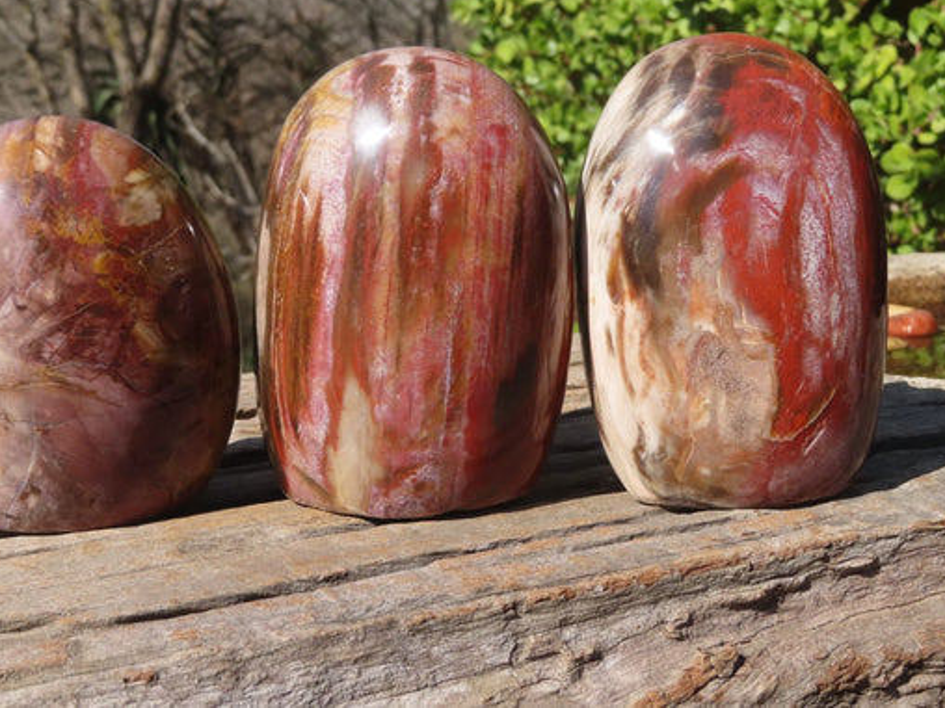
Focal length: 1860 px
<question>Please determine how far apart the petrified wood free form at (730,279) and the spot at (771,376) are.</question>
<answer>~2.8 cm</answer>
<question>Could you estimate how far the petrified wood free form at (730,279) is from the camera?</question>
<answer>~48.0 cm</answer>
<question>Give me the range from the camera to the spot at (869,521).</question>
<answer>~49.1 cm</answer>
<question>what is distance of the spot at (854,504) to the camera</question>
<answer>~50.3 cm</answer>
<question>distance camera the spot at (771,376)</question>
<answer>~48.4 cm</answer>
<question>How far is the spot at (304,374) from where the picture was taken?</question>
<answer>~49.0 cm</answer>
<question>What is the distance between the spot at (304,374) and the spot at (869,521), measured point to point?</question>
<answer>~15.4 cm</answer>
